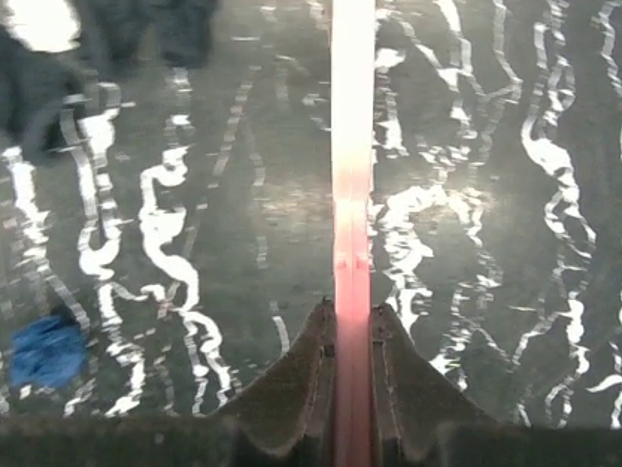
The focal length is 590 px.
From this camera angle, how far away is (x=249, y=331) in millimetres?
363

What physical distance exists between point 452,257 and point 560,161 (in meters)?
0.08

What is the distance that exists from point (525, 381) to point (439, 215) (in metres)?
0.13

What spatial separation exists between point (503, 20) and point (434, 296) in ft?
0.52

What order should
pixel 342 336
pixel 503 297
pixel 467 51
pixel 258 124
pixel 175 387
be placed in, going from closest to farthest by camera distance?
pixel 342 336
pixel 467 51
pixel 258 124
pixel 503 297
pixel 175 387

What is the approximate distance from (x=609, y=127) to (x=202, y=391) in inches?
11.44

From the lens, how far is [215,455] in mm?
33

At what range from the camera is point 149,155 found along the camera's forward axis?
329mm

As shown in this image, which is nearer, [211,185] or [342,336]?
[342,336]

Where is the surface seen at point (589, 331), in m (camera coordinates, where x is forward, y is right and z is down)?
(0.349, 0.173, 0.061)

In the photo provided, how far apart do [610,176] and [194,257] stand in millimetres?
242

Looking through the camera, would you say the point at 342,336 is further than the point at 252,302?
No

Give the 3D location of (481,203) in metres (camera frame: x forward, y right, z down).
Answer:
(0.326, 0.097, -0.017)

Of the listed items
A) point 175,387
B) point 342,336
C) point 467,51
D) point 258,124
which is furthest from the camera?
point 175,387

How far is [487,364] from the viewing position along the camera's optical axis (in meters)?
0.36

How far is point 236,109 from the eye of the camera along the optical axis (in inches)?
12.48

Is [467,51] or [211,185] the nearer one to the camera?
[467,51]

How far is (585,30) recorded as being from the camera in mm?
291

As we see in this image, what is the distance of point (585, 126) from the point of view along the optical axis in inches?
12.08

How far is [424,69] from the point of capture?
0.30 metres

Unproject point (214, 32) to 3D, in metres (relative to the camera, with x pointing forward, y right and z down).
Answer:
(0.304, -0.049, -0.103)

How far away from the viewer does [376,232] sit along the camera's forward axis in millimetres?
336

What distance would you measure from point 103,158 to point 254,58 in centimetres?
10.0
